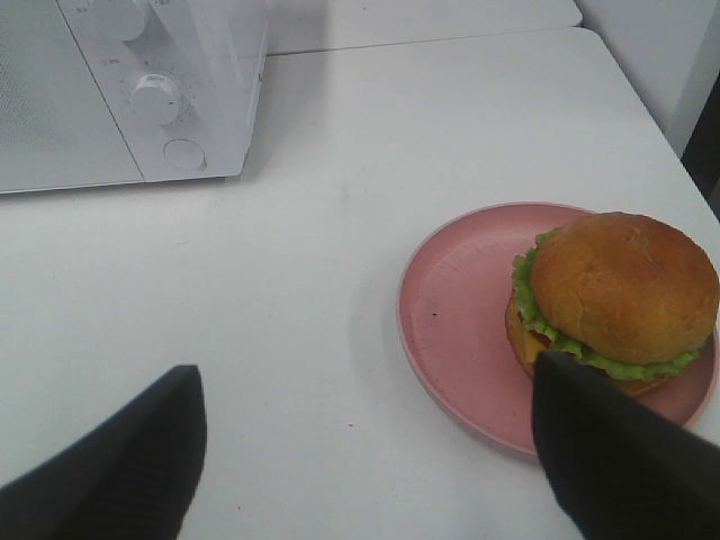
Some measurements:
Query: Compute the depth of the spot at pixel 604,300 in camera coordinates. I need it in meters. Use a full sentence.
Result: The distance from the camera to the spot at pixel 604,300 is 0.312 meters.
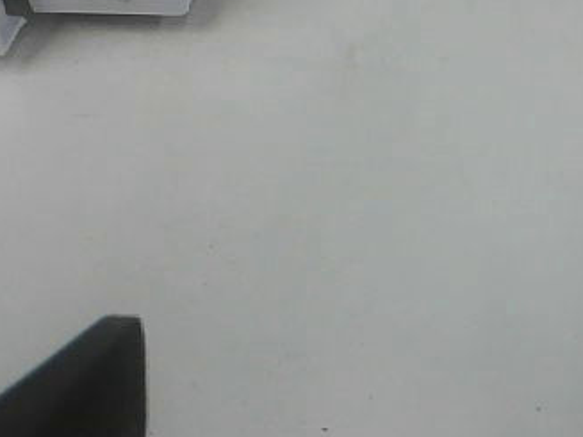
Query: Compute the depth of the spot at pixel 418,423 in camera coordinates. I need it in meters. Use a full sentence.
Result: The distance from the camera to the spot at pixel 418,423 is 0.370 meters.
